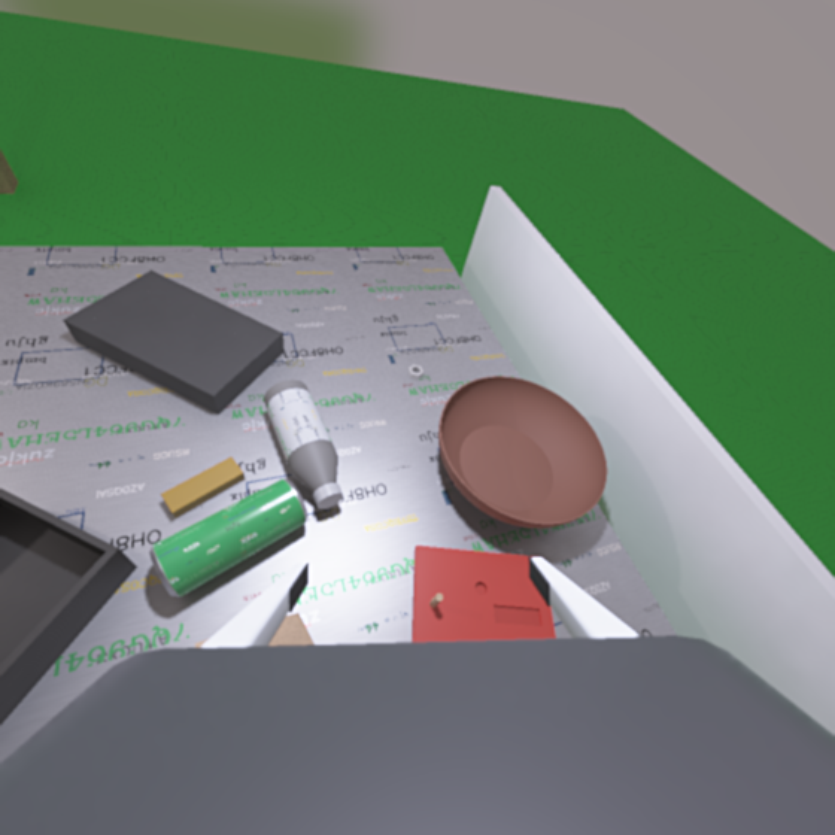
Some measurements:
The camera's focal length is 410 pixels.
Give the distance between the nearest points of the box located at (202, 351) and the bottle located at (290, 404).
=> 0.045 m
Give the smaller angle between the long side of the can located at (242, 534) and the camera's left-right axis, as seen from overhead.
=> 39°
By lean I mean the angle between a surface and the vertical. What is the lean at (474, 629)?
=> 90°
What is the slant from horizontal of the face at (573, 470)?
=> 44°
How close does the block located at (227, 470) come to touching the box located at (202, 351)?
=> 0.073 m
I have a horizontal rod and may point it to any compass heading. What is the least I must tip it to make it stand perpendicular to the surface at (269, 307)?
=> 90°
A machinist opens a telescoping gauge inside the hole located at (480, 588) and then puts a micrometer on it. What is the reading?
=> 0.014 m
